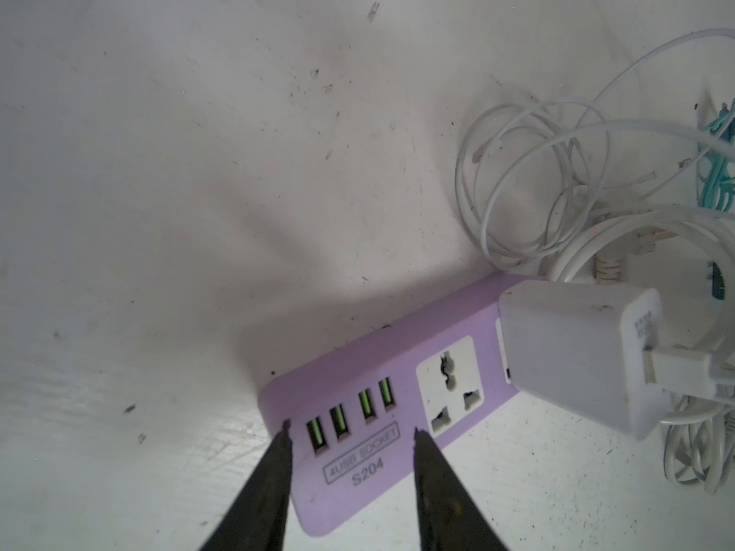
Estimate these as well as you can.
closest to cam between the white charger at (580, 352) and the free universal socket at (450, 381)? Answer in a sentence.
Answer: Depth-wise, of the white charger at (580, 352) and the free universal socket at (450, 381), the nearer is the white charger.
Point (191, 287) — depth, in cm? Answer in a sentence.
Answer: From where the picture was taken, point (191, 287) is about 11.8cm away.
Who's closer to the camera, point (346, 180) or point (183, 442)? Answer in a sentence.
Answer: Of point (346, 180) and point (183, 442), the one in front from the camera's view is point (183, 442).
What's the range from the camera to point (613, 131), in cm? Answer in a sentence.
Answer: By my estimate, point (613, 131) is 24.9cm from the camera.
